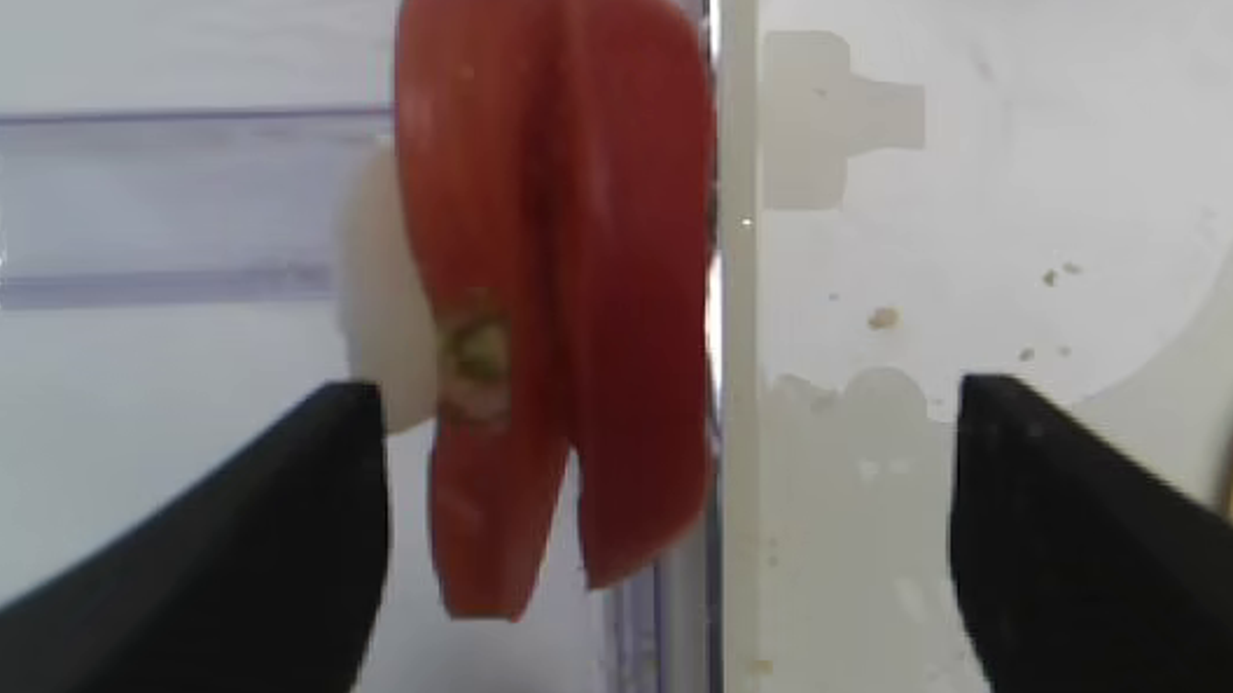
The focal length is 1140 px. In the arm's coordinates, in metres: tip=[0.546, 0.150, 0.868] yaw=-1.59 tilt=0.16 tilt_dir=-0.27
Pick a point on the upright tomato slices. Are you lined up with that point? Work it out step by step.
Upright tomato slices: pixel (559, 276)
Going straight down, the gripper lands at: (667, 404)
Gap right in the picture ≈ -0.013 m
Gap up in the picture ≈ 0.013 m
Picture right, in the arm's axes = (cos(yaw), sin(yaw)) = (cos(-1.59), sin(-1.59)) = (-0.019, -1.000)
Picture up, in the arm's axes = (-sin(yaw), cos(yaw)) = (1.000, -0.019)
Move = gap right * picture right + gap up * picture up = -0.013 * (-0.019, -1.000) + 0.013 * (1.000, -0.019) = (0.013, 0.013) m
Target = tip + move = (0.546, 0.150) + (0.013, 0.013) = (0.559, 0.163) m
Distance to move = sqrt(0.013^2 + 0.013^2) = 0.018 m
Lined up (within 0.02 m)? 0.018 < 0.02, so yes
